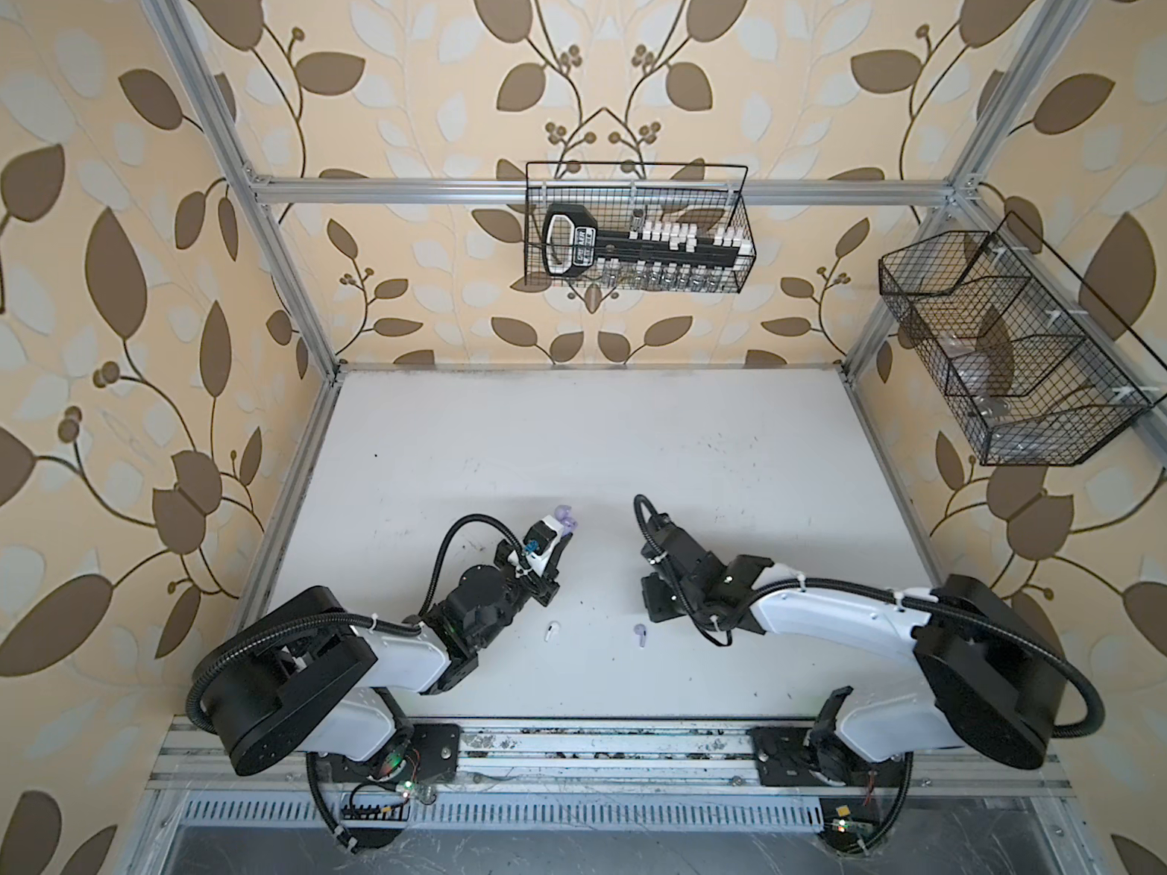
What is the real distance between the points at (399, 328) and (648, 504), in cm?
70.9
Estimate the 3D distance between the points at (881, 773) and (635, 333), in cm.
85.2
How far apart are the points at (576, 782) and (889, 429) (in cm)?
92.7
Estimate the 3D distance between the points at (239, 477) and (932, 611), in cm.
99.1
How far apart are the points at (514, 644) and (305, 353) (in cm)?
77.4
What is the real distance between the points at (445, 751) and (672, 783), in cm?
31.1
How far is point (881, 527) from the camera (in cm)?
97.5
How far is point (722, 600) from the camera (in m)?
0.621
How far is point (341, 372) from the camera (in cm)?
125.6
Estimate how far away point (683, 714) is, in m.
0.791
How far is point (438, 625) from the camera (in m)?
0.698
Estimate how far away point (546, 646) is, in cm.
85.2
